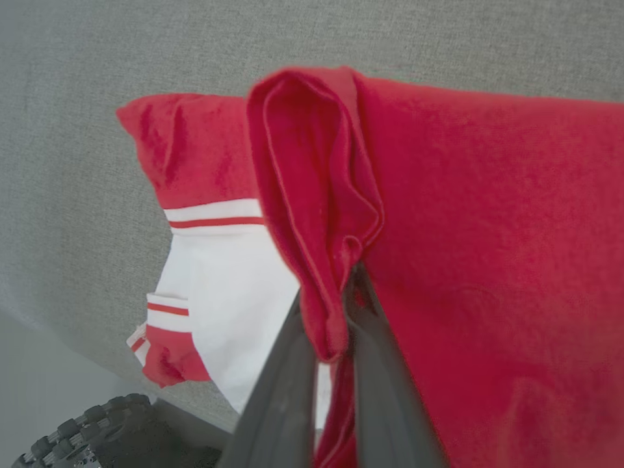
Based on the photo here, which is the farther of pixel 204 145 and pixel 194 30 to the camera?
pixel 194 30

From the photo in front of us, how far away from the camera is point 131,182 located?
200mm

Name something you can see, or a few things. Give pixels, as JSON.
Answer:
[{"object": "dark knobbly wheel", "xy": [106, 429]}]

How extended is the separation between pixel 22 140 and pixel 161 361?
0.20 metres

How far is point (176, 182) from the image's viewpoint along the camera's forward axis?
153 millimetres

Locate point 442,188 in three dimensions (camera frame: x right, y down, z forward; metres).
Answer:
(0.054, -0.019, 0.127)

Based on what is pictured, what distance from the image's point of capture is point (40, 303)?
0.750 feet

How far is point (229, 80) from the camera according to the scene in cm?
18.3

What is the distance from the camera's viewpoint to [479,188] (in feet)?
0.41

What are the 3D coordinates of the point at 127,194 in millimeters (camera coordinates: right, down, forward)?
(-109, -24, 201)

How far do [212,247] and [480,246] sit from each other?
120mm

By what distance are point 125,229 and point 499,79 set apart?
0.710ft

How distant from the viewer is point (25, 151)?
239 millimetres

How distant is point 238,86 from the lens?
0.18 meters

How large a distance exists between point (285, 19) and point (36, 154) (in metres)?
0.20

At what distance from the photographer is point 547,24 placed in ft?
0.44

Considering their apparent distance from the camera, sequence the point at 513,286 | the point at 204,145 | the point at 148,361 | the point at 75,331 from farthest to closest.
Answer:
the point at 75,331, the point at 148,361, the point at 204,145, the point at 513,286

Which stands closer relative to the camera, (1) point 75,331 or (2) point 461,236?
(2) point 461,236
